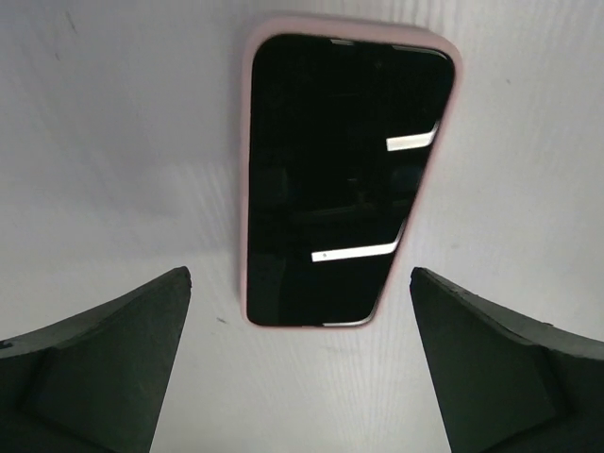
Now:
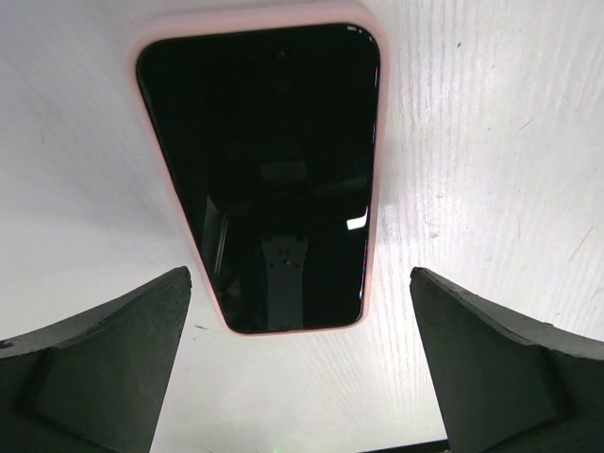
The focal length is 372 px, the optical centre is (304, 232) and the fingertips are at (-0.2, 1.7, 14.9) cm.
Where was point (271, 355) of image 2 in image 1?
[281, 353]
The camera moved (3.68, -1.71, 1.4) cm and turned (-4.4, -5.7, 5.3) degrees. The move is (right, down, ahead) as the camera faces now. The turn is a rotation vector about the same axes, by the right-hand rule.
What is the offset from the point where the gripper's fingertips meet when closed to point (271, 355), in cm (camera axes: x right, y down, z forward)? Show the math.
Match in image 1: (281, 353)
Lens distortion: small
With the camera's turn undone = (281, 353) rotated by (4.4, 5.7, -5.3) degrees = (328, 322)
Disparity in x = 328 - 271 = 57 px
Pixels from centre = 328 - 304 = 24 px
Depth = (focal length × move right - pixels from centre × move ahead) / disparity = (372 × 3.68 - 24 × 1.4) / 57 = (1368.96 - 33.6) / 57 = 1335.36 / 57 = 23.4 cm
Right of the camera = (x - centre x) × depth / focal length = (271 - 304) × 23.4 / 372 = -2.1 cm
Down from the camera = (y - centre y) × depth / focal length = (355 - 232) × 23.4 / 372 = 7.7 cm
From the fingertips = (right, down, depth) - fingertips = (-2.1, 7.7, 23.4) - (-0.2, 1.7, 14.9) = (-1.9, 6.0, 8.5) cm
Between the fingers? no
